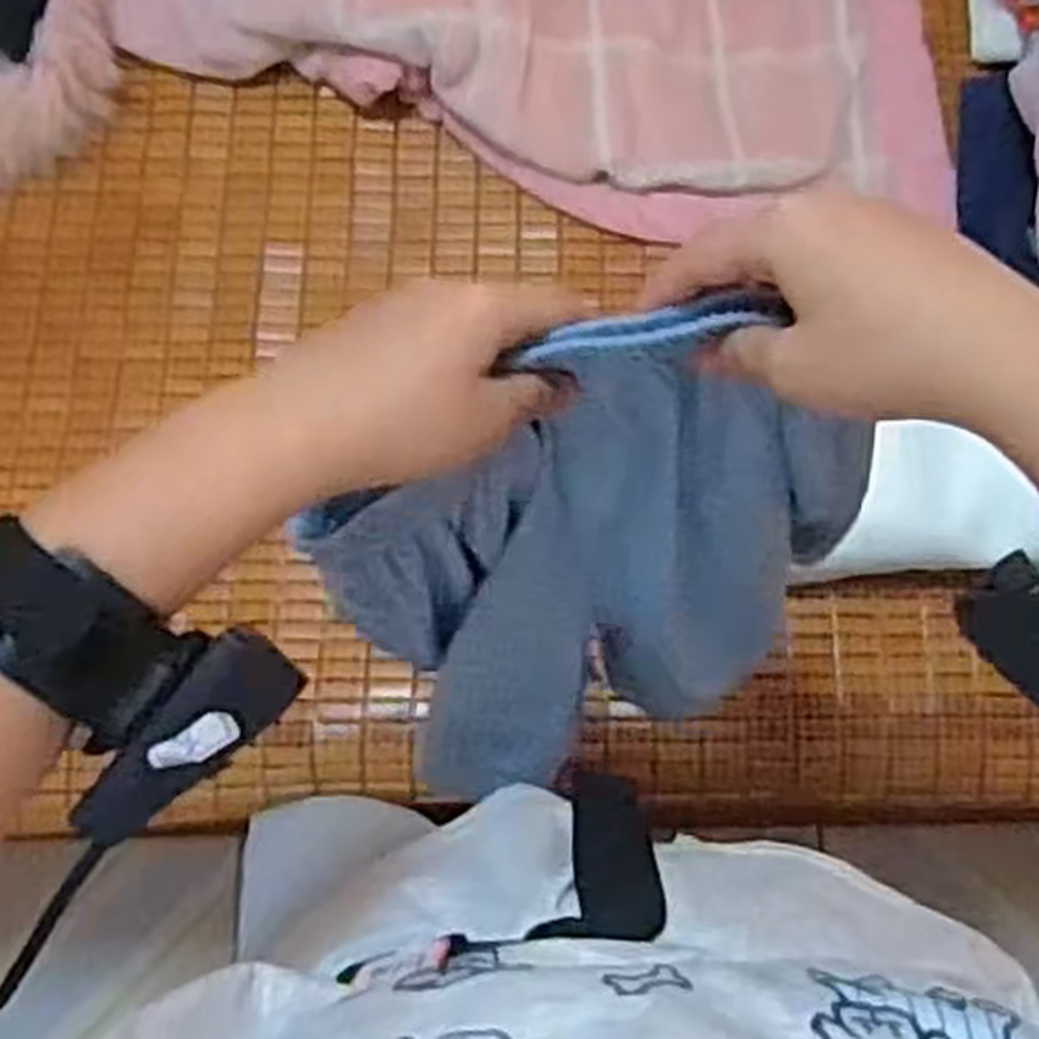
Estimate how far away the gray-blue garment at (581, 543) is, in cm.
54.4
